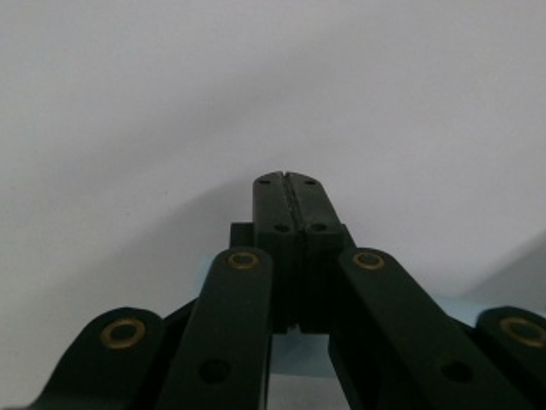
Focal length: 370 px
[request] distance from camera to the point at (79,175)? Tell me briefly.
[reply] Around 0.125 m.
[request] What's the straight distance from the point at (130,250) over to the point at (432,260)? Tell me briefly.
[reply] Approximately 0.101 m.
[request] How far does the camera sit from the point at (180,281)? Tell me briefly.
[reply] Somewhere near 0.119 m.
[request] What's the camera depth reading for the point at (345,70)? Tell me briefly.
[reply] Depth: 0.139 m.
[request] I'd like the distance from the camera to the point at (111,180). Tell me briefly.
[reply] 0.125 m.
[request] Between the point at (296,26) and the point at (130,250), which is at greater depth? Answer in a sentence.
[reply] The more distant is the point at (296,26).
